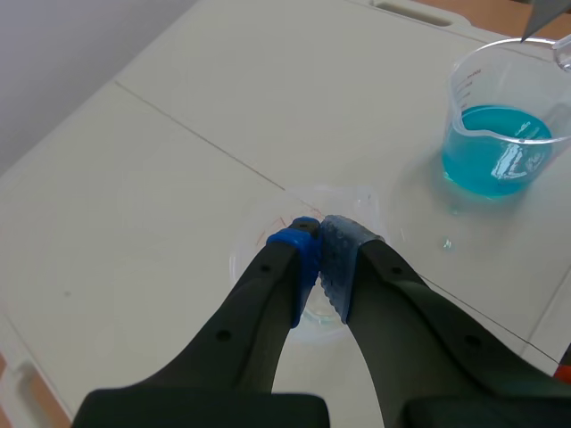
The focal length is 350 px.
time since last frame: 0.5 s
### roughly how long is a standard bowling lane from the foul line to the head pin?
it's about 60 feet, or roughly 18.3 metres.

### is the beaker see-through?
yes, the beaker is see-through.

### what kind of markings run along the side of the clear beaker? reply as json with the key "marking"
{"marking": "short graduation lines"}

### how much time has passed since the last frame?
it's been 0.5 s since the last frame.

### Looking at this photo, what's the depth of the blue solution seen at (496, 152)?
0.232 metres.

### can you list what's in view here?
there's a clear beaker of blue liquid, a pale tabletop with seams, a round clear dish or lid, and black gripper fingers with blue and grey tips.

